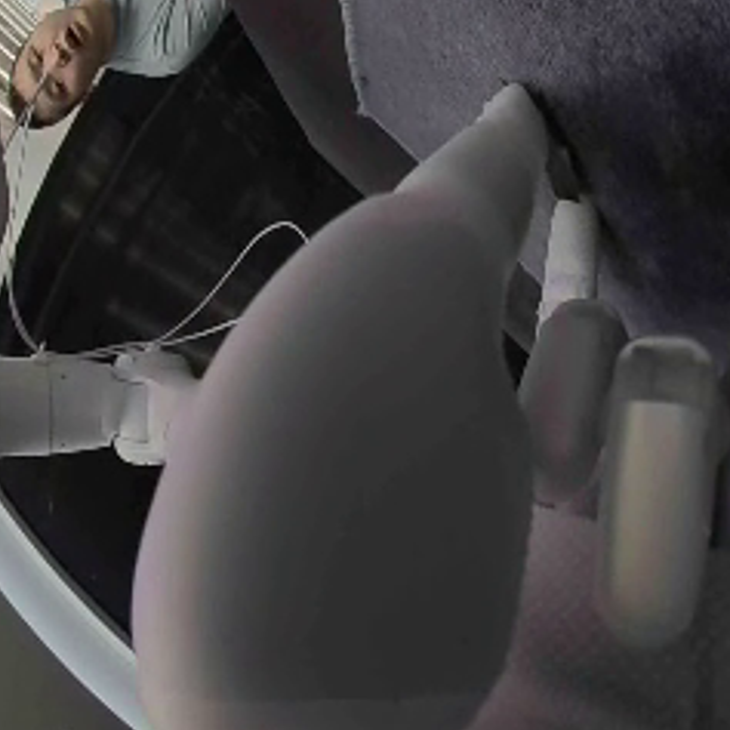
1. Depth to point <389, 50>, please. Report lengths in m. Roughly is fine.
Maybe 0.14 metres.
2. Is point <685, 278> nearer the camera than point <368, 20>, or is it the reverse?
Point <685, 278> is closest.
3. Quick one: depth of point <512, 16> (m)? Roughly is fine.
Roughly 0.08 metres from the viewpoint.
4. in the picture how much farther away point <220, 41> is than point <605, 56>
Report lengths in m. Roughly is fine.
I'd say 0.93 metres.
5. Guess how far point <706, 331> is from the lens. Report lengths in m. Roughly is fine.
I'd estimate 0.11 metres.
